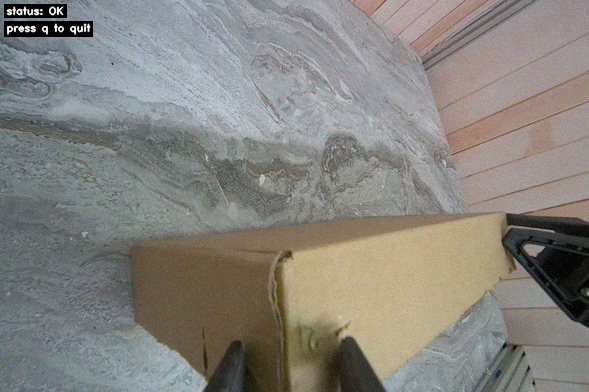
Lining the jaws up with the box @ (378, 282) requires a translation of 4 cm to the right and 1 cm up.
